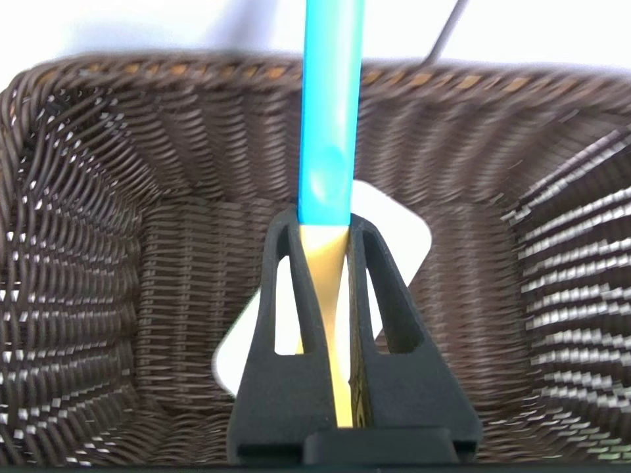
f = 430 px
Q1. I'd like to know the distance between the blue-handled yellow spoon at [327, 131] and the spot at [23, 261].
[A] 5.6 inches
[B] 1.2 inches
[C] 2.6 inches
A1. A

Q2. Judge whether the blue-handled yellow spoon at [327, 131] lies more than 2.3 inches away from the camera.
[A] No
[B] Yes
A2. B

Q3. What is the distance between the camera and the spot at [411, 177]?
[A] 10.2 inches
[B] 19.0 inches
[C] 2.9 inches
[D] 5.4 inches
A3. A

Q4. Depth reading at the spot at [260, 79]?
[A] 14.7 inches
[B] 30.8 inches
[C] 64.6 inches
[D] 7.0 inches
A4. D

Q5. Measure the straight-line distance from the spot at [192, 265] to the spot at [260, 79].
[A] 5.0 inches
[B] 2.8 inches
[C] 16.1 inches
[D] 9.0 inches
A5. A

